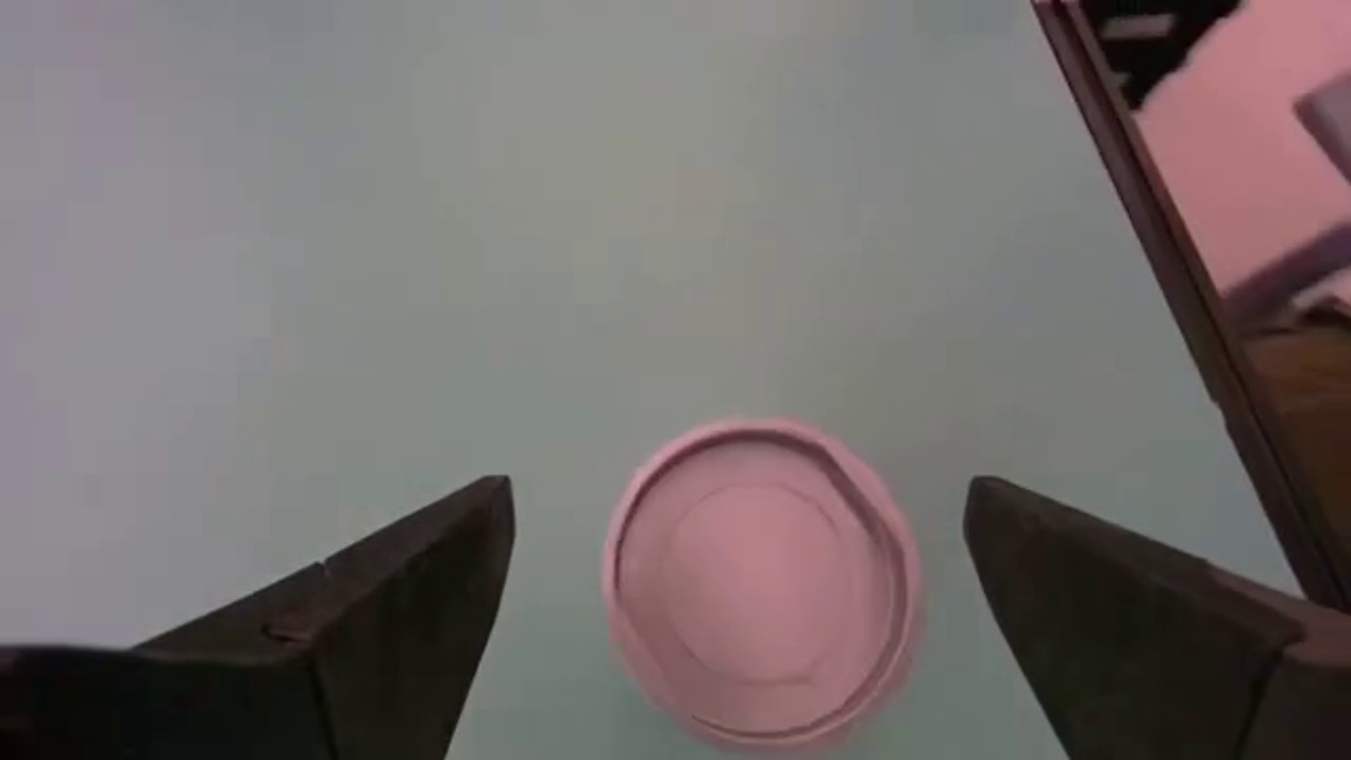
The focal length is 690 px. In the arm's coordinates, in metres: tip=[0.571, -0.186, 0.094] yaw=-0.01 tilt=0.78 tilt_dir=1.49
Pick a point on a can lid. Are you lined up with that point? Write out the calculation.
Can lid: pixel (763, 556)
Going straight down, the gripper lands at: (723, 544)
Gap right in the image: about 0.008 m
Gap up in the image: about -0.002 m
Image right, in the arm's axes = (cos(yaw), sin(yaw)) = (cos(-0.01), sin(-0.01)) = (1.000, -0.010)
Image up, in the arm's axes = (-sin(yaw), cos(yaw)) = (0.010, 1.000)
Move = gap right * image right + gap up * image up = 0.008 * (1.000, -0.010) + (-0.002) * (0.010, 1.000) = (0.008, -0.002) m
Target = tip + move = (0.571, -0.186) + (0.008, -0.002) = (0.579, -0.188) m
Distance to move = sqrt(0.008^2 + (-0.002)^2) = 0.008 m
Lined up (within 0.02 m)? 0.008 < 0.02, so yes
